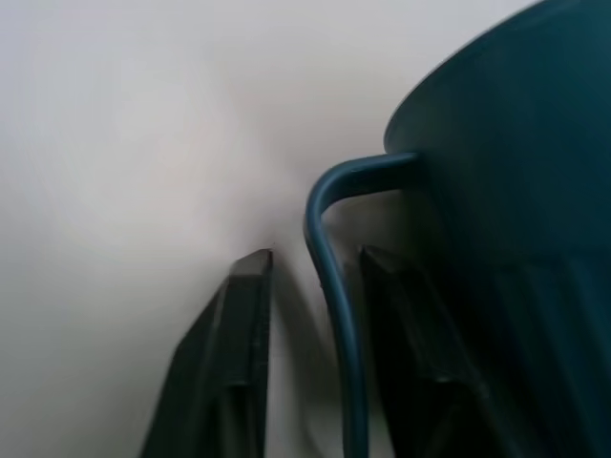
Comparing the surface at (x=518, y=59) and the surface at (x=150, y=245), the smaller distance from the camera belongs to the surface at (x=518, y=59).
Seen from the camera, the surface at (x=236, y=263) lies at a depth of 83 mm.
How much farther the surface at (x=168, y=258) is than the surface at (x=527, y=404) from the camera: 36 mm.
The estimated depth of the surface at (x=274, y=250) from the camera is 104 mm.
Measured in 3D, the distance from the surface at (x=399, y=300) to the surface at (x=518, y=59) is 45 mm.
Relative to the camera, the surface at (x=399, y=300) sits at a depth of 68 mm.
